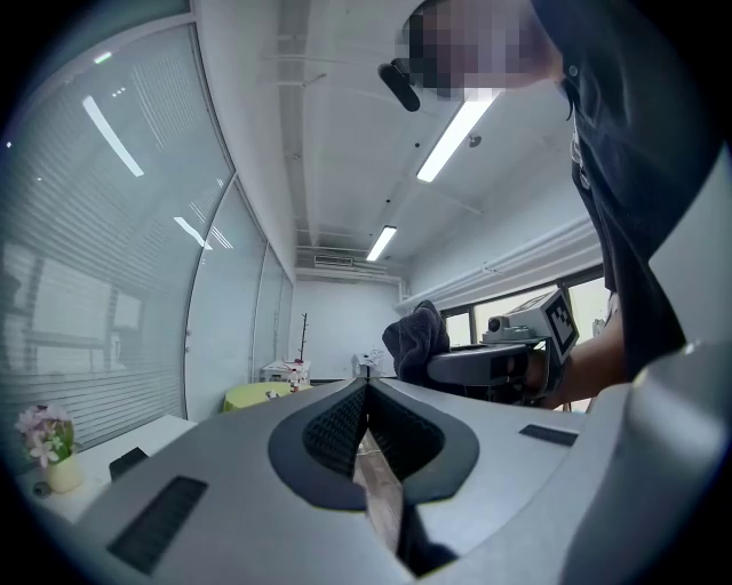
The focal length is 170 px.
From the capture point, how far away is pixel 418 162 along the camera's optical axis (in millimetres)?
1881

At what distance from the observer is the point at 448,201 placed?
2438 mm

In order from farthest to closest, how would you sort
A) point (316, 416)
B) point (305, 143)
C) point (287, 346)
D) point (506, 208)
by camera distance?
1. point (287, 346)
2. point (506, 208)
3. point (305, 143)
4. point (316, 416)

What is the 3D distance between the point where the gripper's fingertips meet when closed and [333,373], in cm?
395.6

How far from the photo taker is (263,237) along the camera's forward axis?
1.83 m

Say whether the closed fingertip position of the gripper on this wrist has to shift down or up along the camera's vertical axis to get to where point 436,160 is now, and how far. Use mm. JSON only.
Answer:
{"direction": "up", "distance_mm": 1370}

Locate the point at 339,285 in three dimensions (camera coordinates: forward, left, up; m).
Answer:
(4.156, 0.649, 0.242)

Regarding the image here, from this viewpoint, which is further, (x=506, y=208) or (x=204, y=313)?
(x=506, y=208)

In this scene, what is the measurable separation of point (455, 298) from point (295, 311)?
3360 mm

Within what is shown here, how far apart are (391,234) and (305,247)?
77.86 inches

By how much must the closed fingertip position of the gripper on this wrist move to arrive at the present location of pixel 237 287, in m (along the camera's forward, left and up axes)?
(1.215, 1.139, 0.122)

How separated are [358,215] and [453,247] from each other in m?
1.84

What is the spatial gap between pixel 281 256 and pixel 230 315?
5.245ft

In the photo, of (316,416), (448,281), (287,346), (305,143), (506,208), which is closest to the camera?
(316,416)

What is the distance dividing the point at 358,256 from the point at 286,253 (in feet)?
5.53

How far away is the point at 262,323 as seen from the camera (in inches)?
77.30

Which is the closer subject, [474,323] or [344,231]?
[474,323]

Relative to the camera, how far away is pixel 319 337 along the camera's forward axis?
373.2 cm

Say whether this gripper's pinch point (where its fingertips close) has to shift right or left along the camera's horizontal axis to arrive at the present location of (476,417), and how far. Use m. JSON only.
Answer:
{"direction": "right", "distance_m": 0.034}

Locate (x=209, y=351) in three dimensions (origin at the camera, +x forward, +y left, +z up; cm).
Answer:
(91.4, 105.9, -38.3)

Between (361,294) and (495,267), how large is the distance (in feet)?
9.66

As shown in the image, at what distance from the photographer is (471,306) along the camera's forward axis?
3002mm

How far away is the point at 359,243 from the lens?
12.470ft

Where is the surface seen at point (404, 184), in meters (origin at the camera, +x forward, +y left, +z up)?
(2.242, -0.556, 1.610)

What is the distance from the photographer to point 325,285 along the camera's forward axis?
4065mm

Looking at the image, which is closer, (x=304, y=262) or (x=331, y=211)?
(x=331, y=211)

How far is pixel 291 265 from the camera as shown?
328.5 cm
